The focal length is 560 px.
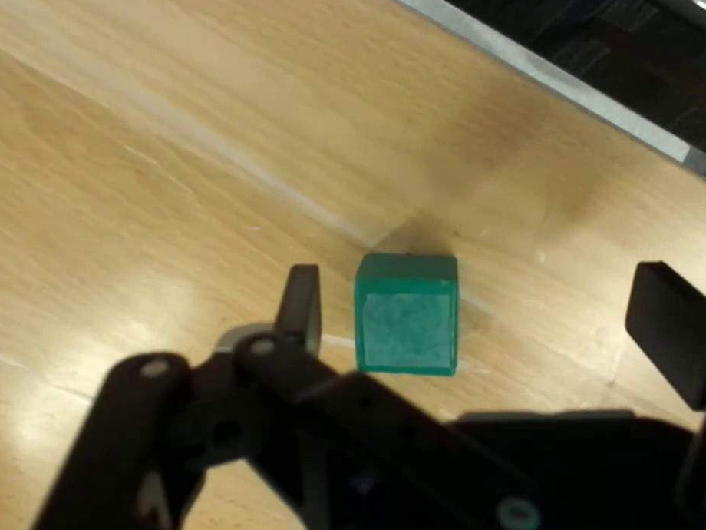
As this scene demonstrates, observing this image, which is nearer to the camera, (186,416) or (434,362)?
(186,416)

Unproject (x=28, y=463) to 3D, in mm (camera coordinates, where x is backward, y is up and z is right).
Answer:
(-251, -85, -139)

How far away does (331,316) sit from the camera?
0.20 meters

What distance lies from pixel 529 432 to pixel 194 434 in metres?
0.06

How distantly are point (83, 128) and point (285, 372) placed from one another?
0.14m

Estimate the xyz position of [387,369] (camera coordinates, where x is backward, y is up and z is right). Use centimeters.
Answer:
(-17.7, -3.3, 1.1)

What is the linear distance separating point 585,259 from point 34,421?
22.7 centimetres

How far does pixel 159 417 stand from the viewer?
94mm

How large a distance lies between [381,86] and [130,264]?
112mm

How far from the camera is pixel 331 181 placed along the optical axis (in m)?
0.19

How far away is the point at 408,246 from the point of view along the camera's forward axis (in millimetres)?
188

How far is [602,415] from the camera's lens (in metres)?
0.09

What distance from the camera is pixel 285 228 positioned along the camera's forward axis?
0.646ft

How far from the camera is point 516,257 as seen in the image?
0.18 metres

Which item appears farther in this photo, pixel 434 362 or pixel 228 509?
pixel 228 509

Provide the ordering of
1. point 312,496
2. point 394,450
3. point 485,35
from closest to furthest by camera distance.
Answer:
point 394,450, point 312,496, point 485,35

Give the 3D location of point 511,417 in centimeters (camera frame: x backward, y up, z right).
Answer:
(-9.5, -2.6, 2.7)

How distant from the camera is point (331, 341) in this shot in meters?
0.20

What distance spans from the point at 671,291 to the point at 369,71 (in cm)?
10.8

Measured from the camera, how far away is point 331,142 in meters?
0.19

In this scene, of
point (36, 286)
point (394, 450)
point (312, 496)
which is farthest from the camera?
point (36, 286)

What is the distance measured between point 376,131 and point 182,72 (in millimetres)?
67

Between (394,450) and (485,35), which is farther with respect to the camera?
(485,35)
